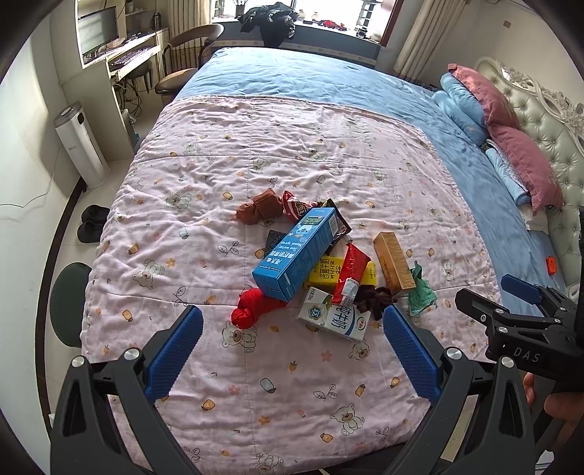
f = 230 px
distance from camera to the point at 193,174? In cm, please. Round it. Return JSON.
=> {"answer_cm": 46}
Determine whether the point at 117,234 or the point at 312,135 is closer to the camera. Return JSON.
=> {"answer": "point at 117,234"}
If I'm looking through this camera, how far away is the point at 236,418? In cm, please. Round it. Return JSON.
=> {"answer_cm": 26}
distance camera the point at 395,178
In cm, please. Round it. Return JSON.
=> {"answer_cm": 57}
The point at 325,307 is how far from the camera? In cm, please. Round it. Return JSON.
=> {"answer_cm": 33}
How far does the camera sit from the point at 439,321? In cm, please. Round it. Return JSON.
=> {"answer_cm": 38}
